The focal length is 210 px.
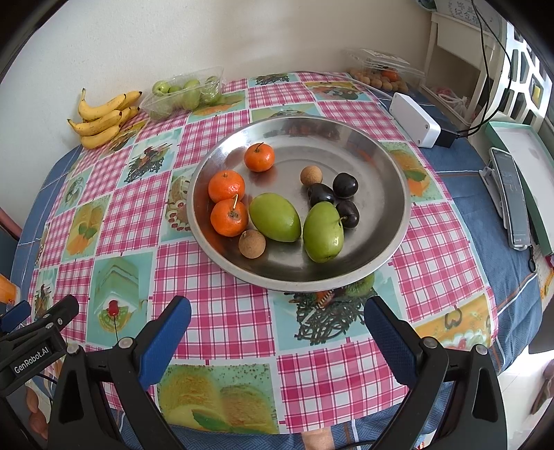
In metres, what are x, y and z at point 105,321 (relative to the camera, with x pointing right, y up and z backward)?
(-0.206, -0.100, -0.180)

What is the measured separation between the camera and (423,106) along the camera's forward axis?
13.22 inches

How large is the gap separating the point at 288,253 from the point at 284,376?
11.2cm

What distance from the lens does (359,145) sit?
9.42 inches

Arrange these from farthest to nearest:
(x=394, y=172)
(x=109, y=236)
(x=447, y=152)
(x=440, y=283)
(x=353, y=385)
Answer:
(x=447, y=152) → (x=109, y=236) → (x=394, y=172) → (x=440, y=283) → (x=353, y=385)

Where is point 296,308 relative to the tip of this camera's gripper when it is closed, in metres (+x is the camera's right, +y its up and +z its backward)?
(0.017, -0.025, -0.049)

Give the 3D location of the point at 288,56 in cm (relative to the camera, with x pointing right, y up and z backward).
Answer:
(3.2, 45.3, -38.5)

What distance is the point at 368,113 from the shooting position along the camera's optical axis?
12.18 inches

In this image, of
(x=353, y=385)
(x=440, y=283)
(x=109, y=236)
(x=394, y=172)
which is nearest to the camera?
(x=353, y=385)

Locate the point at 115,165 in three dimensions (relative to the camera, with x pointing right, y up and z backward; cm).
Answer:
(-31.9, 14.3, -31.6)

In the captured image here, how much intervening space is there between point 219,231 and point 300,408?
17.6cm

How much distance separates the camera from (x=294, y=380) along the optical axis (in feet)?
0.479

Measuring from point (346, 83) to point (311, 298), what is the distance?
1.574ft

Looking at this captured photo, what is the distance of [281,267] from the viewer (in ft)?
0.635

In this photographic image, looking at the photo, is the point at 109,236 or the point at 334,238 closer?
the point at 334,238

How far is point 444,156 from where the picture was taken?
25.3 cm

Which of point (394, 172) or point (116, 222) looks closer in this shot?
point (394, 172)

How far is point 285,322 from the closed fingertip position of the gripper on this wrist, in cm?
5.7

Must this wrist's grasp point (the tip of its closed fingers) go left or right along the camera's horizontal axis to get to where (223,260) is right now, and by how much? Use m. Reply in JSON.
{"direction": "left", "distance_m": 0.044}

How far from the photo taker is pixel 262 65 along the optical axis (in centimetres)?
40.1

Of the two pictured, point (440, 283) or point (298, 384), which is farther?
point (440, 283)

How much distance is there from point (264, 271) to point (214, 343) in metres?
0.080

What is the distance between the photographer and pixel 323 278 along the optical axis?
0.522ft

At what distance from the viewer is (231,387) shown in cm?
14.6

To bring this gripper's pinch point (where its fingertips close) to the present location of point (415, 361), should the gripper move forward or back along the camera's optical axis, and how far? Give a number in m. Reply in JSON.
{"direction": "back", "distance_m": 0.074}

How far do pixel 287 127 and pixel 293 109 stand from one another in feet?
0.307

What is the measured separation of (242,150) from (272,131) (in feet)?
0.164
